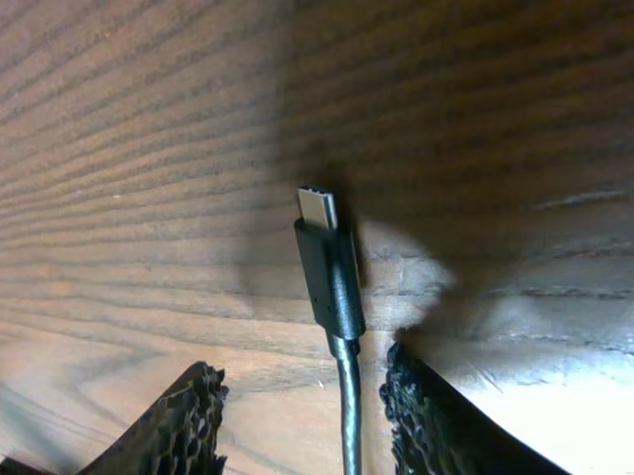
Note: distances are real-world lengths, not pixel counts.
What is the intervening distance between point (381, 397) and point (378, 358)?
0.039 ft

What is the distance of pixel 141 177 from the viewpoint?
9.2 centimetres

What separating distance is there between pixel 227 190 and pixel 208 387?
0.041 m

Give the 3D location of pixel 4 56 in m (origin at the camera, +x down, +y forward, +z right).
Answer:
(-0.039, 0.088, -0.067)

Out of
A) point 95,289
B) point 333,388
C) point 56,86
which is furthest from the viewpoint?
point 95,289

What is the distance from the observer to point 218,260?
9.8 centimetres

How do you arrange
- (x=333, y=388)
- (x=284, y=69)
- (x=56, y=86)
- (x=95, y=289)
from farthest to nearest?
(x=95, y=289) → (x=333, y=388) → (x=56, y=86) → (x=284, y=69)

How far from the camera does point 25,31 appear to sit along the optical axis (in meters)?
0.082

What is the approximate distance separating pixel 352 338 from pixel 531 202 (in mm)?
40

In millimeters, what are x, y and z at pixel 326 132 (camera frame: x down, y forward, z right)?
(-17, 68, 1)

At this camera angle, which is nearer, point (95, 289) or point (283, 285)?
point (283, 285)

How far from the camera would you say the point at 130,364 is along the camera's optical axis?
0.503ft

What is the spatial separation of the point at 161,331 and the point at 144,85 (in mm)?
78

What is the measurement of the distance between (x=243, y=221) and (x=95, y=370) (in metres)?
0.128

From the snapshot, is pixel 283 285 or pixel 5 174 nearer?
pixel 283 285

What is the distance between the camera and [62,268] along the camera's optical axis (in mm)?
132

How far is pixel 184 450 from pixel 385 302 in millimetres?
45

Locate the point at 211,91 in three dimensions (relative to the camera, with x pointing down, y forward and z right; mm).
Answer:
(-25, 73, -18)

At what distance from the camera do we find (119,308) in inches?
5.17

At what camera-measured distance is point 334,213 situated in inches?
2.86

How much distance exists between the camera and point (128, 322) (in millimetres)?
134

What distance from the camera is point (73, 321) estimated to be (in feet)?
0.501
